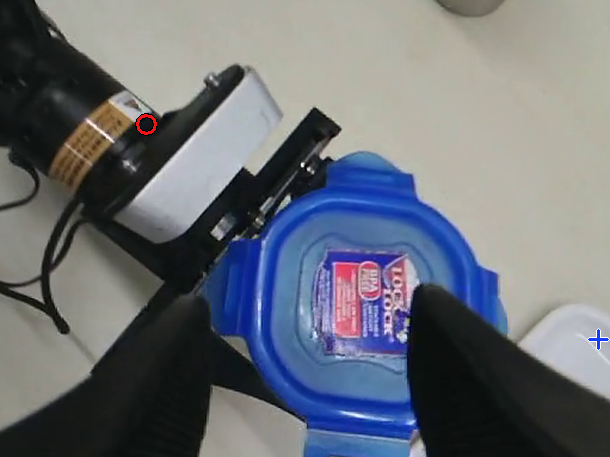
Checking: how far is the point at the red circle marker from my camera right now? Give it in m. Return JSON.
{"value_m": 0.243}
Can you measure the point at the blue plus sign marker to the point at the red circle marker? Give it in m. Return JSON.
{"value_m": 0.324}
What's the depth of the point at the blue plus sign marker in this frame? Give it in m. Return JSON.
{"value_m": 0.401}
